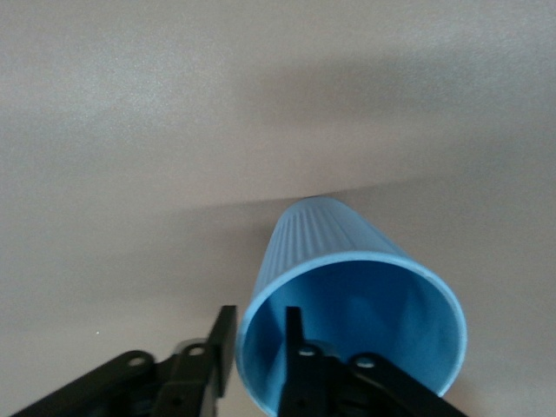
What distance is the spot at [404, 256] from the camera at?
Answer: 0.105 metres.
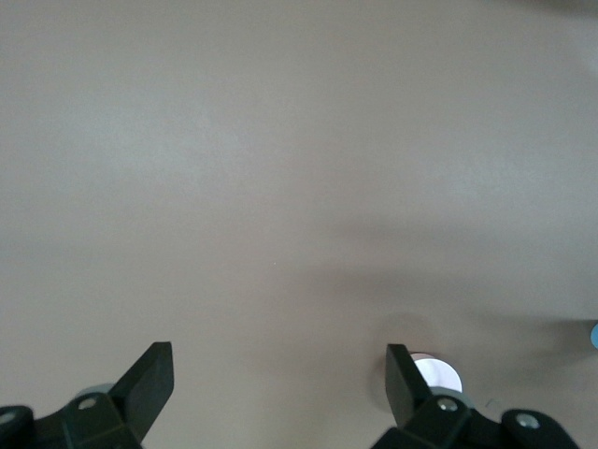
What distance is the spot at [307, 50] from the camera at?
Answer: 0.562 metres.
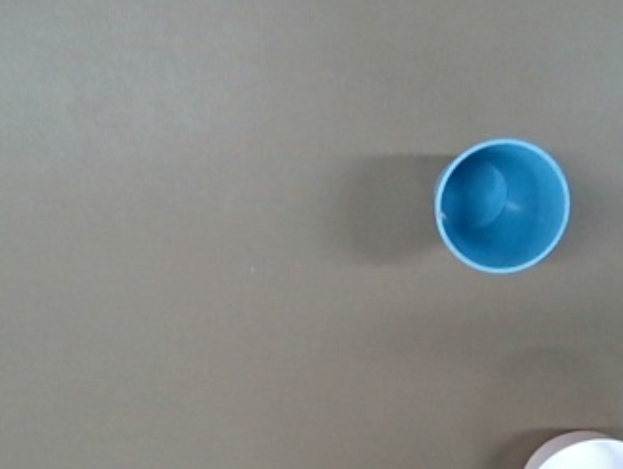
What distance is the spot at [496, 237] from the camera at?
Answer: 0.528 metres.
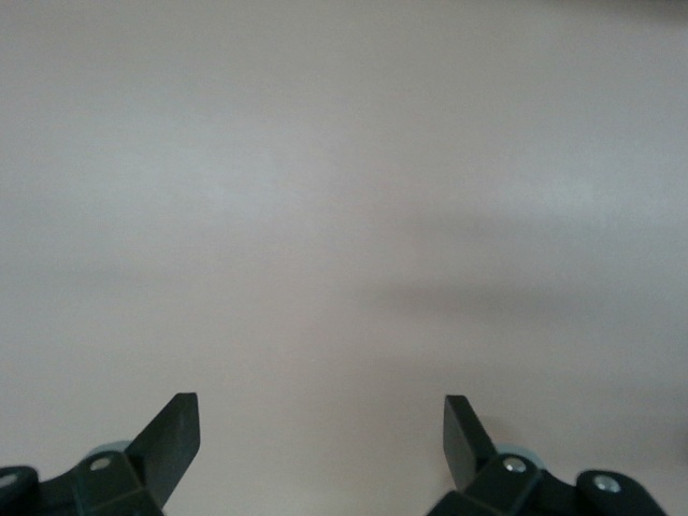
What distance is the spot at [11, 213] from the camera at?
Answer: 0.534 metres.
